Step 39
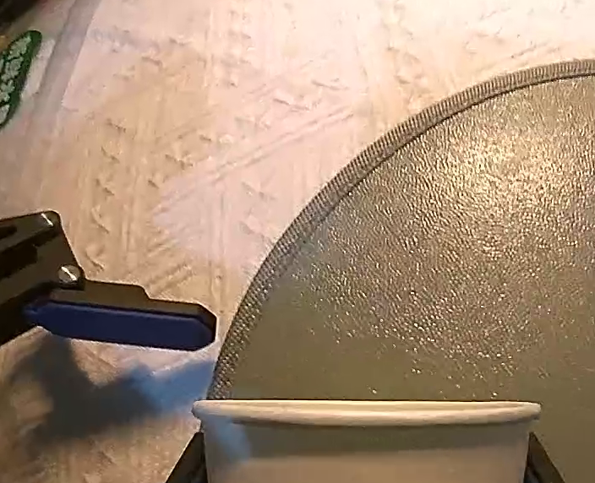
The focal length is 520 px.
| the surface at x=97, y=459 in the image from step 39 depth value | 7in |
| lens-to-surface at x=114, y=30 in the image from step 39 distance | 11in |
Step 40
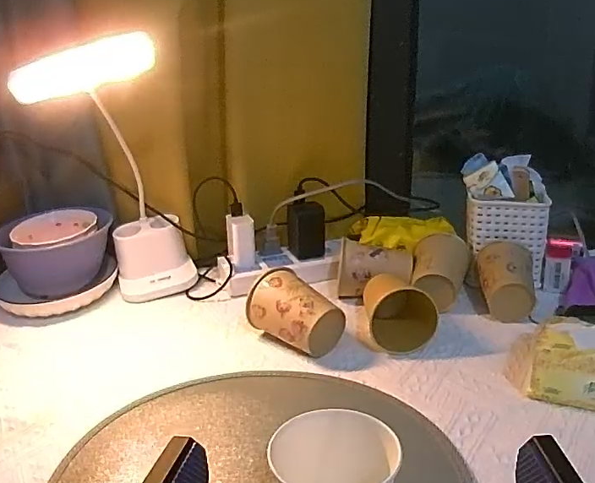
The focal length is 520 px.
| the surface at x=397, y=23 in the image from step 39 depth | 8in |
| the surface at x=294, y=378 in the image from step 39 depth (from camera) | 6in |
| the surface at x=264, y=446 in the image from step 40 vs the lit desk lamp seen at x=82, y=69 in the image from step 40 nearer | the surface at x=264, y=446 in the image from step 40 |
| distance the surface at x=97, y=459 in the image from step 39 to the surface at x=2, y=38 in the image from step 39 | 13in |
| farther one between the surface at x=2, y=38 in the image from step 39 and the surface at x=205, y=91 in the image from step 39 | the surface at x=2, y=38 in the image from step 39 |
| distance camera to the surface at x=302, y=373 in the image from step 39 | 6in |
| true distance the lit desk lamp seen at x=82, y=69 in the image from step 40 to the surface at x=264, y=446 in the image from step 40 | 15in |
